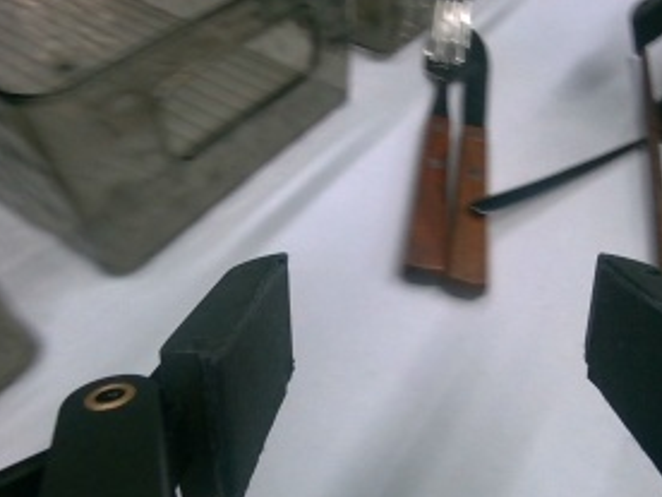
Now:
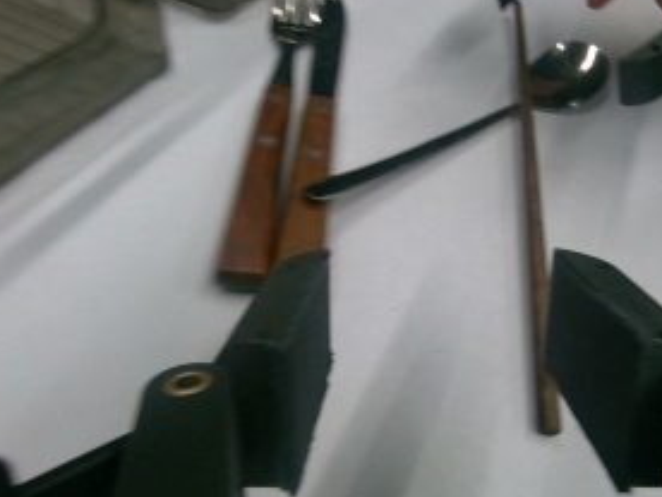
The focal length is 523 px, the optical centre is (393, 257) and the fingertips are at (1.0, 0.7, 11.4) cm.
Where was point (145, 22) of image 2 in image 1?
[338, 65]
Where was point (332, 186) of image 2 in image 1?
[490, 202]
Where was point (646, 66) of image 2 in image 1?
out of view
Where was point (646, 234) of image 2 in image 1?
out of view
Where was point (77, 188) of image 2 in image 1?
[287, 194]
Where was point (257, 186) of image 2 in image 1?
[431, 199]
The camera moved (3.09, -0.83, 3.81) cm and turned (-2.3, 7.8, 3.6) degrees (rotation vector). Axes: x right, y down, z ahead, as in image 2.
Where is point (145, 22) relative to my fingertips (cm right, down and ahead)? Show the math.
Match in image 1: (338, 65)
Lens distortion: small
Without the rotation = (338, 65) rotated by (2.3, -7.8, -3.6) degrees = (250, 42)
Disparity in x = 250 - 145 = 105 px
Pixels from centre = 250 - 393 = -143 px
Depth = (focal length * move right - pixels from centre * move ahead) / disparity = (523 * 3.09 - (-143) * 3.81) / 105 = (1616.07 - (-544.83)) / 105 = 2160.9 / 105 = 20.6 cm
Right of the camera = (x - centre x) * depth / focal length = (145 - 393) * 20.6 / 523 = -9.8 cm
Down from the camera = (y - centre y) * depth / focal length = (22 - 257) * 20.6 / 523 = -9.3 cm
Offset = (right, down, depth) - fingertips = (-9.8, -9.3, 20.6) - (1.0, 0.7, 11.4) = (-10.8, -10.0, 9.2) cm
Would the fingertips close on that exact spot? no
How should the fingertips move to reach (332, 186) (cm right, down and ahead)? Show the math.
Match in image 1: (490, 202)
Lens distortion: small
Without the rotation = (490, 202) rotated by (2.3, -7.8, -3.6) degrees = (414, 178)
Disparity in x = 414 - 332 = 82 px
Pixels from centre = 414 - 393 = 21 px
Depth = (focal length * move right - pixels from centre * move ahead) / disparity = (523 * 3.09 - 21 * 3.81) / 82 = (1616.07 - 80.01) / 82 = 1536.06 / 82 = 18.7 cm
Right of the camera = (x - centre x) * depth / focal length = (332 - 393) * 18.7 / 523 = -2.2 cm
Down from the camera = (y - centre y) * depth / focal length = (186 - 257) * 18.7 / 523 = -2.5 cm
Offset = (right, down, depth) - fingertips = (-2.2, -2.5, 18.7) - (1.0, 0.7, 11.4) = (-3.2, -3.2, 7.3) cm
Would the fingertips close on that exact spot? no
